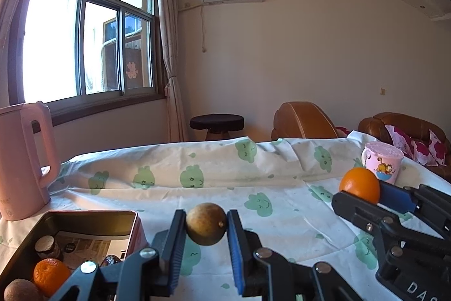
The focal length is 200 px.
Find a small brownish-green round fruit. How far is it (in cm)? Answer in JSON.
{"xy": [205, 223], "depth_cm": 10.2}
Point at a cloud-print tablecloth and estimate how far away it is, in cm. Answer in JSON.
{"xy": [276, 202], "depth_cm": 30.3}
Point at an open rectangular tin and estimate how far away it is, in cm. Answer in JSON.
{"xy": [88, 214], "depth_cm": 21.8}
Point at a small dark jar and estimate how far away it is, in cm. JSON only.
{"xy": [47, 248], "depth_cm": 16.2}
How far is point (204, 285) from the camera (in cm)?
17.1
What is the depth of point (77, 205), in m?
0.300
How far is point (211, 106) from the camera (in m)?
2.471
